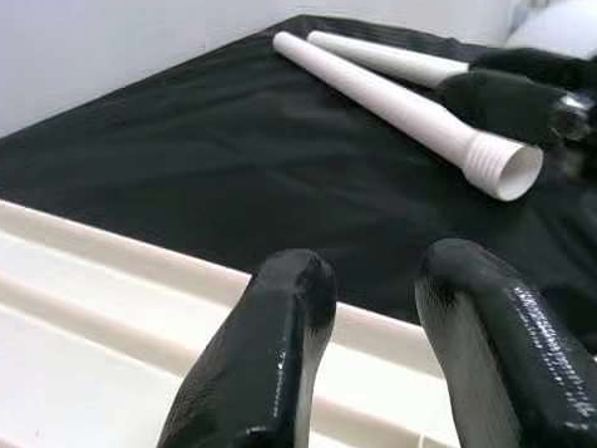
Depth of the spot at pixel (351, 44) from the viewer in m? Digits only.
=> 0.563
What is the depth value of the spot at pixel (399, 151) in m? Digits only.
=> 0.396
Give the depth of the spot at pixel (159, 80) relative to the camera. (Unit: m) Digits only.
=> 0.530
